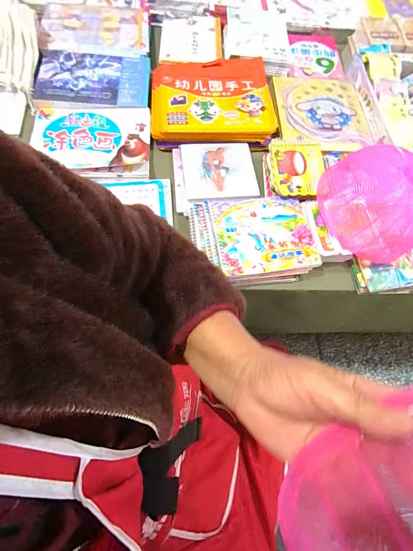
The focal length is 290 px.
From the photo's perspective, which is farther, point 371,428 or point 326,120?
point 326,120

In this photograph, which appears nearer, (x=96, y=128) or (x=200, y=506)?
(x=200, y=506)

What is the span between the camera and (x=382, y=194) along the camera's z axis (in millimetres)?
556

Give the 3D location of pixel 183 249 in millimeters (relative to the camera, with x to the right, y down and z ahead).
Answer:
(-26, -30, 324)

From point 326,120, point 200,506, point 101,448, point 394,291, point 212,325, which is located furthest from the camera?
point 326,120

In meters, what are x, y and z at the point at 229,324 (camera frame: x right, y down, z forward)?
(0.022, 0.046, 0.271)

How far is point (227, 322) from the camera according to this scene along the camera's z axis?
272 mm

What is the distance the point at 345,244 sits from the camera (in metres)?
0.61

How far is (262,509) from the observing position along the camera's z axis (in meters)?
0.51

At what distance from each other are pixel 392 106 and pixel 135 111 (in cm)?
68.6

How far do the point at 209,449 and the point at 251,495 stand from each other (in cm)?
10.5

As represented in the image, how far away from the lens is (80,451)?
184 mm

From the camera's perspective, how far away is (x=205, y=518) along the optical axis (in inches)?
17.87

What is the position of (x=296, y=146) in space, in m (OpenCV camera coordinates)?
(0.214, -0.305, 0.678)

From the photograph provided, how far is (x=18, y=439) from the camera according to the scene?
6.18 inches

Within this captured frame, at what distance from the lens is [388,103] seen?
2.520ft

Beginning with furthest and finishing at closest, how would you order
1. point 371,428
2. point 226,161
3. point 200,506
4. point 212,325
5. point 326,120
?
point 326,120, point 226,161, point 200,506, point 212,325, point 371,428

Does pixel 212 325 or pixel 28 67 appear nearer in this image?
pixel 212 325

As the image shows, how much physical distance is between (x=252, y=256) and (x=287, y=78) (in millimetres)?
623

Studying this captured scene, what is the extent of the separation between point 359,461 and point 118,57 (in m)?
1.01

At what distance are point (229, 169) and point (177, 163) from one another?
131mm

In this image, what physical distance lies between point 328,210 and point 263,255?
0.597ft

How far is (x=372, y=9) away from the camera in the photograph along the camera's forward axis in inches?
41.31
